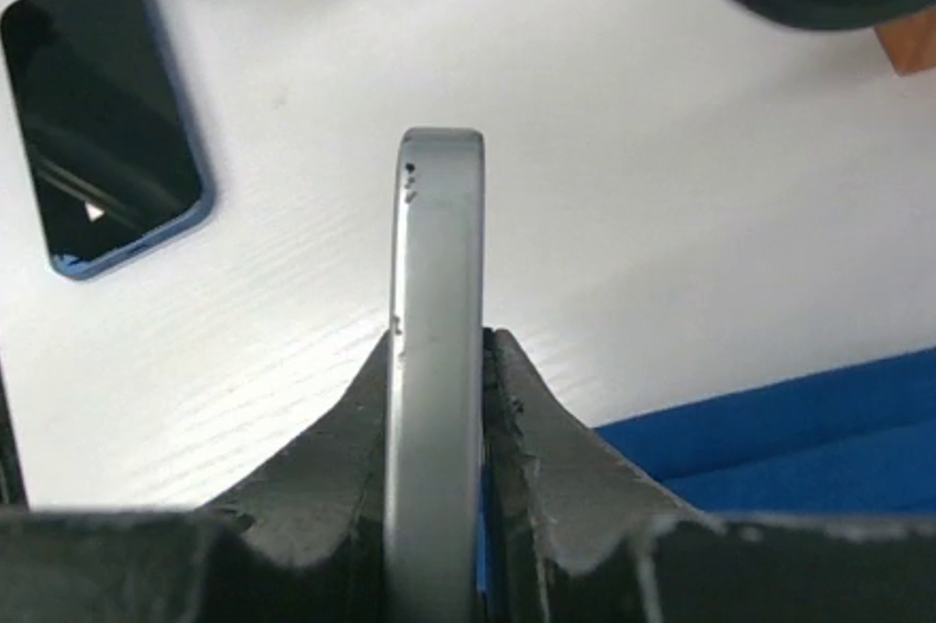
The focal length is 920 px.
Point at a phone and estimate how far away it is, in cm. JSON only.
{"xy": [118, 175], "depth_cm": 37.1}
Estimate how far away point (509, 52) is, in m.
0.360
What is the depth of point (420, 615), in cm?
7.5
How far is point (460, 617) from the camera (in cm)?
7.5
